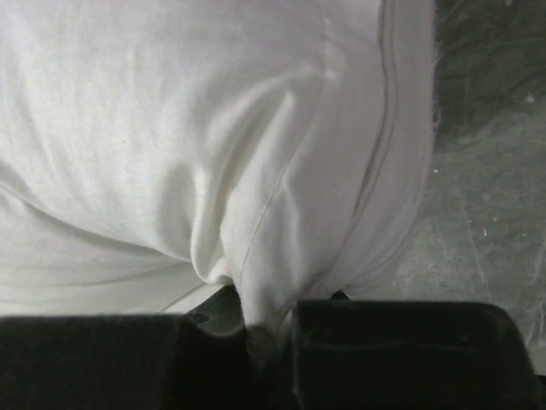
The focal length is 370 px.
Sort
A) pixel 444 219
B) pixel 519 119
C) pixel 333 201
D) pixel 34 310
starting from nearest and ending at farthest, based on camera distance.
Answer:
1. pixel 333 201
2. pixel 34 310
3. pixel 519 119
4. pixel 444 219

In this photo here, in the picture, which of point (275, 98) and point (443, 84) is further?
point (443, 84)

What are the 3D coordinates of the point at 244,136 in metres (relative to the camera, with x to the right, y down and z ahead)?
(-0.008, -0.019, 0.106)

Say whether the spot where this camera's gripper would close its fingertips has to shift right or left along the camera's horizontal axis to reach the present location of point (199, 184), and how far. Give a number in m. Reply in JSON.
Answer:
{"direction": "left", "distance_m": 0.030}

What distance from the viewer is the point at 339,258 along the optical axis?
0.328 ft

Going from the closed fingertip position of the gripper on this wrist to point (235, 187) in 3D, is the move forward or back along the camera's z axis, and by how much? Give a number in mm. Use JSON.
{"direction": "back", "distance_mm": 42}

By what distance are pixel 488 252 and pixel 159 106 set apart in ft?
0.861

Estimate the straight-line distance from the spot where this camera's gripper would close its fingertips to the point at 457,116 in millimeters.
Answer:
190

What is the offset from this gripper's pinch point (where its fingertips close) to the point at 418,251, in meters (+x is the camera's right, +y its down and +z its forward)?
(0.116, 0.022, 0.156)

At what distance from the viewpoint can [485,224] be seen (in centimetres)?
26.8

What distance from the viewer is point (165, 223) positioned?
0.127m

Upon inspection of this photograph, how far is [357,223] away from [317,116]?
0.031m

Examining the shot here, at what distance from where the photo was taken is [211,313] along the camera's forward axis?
0.077 meters

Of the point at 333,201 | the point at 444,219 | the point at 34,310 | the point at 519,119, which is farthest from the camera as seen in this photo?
the point at 444,219

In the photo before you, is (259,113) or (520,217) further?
(520,217)

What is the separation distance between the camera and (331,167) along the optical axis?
98 millimetres

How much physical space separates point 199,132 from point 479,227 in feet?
0.800

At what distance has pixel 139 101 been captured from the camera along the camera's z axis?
123 millimetres

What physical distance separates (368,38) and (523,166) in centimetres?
20.6

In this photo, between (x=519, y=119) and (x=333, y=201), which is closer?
(x=333, y=201)

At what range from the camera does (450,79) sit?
25.8cm

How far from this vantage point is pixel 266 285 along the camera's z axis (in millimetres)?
95

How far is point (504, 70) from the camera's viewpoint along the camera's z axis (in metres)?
0.237

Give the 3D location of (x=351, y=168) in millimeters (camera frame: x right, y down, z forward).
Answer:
(22, -10, 100)

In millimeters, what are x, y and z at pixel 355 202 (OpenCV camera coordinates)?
(23, -1, 101)

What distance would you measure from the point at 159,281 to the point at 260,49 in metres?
0.104

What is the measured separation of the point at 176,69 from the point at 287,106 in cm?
4.0
